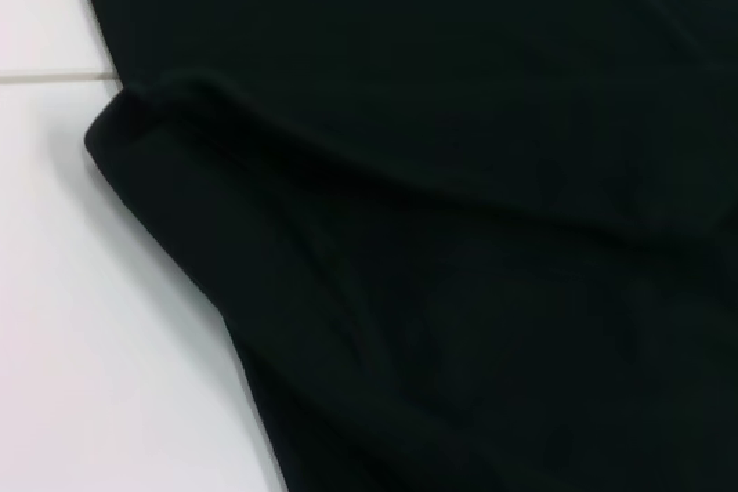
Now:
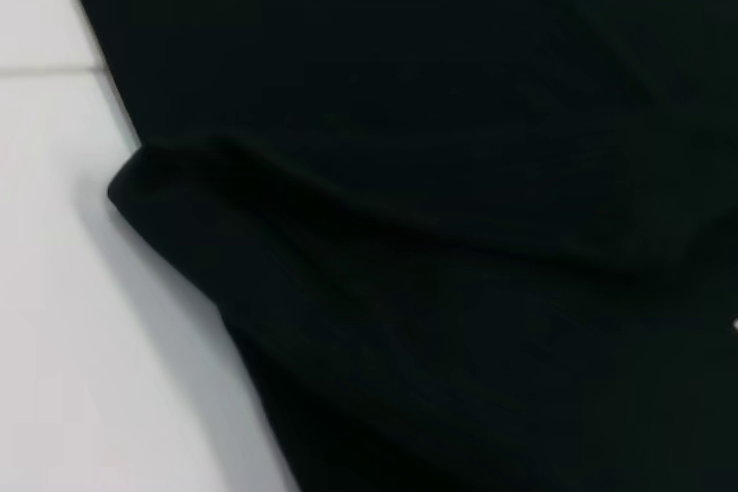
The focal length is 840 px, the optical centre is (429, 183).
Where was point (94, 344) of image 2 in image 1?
[66, 421]
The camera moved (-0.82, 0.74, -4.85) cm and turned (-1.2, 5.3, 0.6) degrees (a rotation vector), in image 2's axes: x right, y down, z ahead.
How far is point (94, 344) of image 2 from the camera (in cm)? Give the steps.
Match in image 1: (66, 421)
Lens distortion: small
With the camera's turn undone = (66, 421) rotated by (1.2, -5.3, -0.6) degrees = (-25, 417)
Disparity in x = -25 - 94 = -119 px
Pixels from centre = -25 - 429 = -454 px
Depth = (focal length * move right - pixels from centre * move ahead) / disparity = (840 * (-0.82) - (-454) * (-4.85)) / (-119) = (-688.8 - 2201.9) / (-119) = -2890.7 / (-119) = 24.3 cm
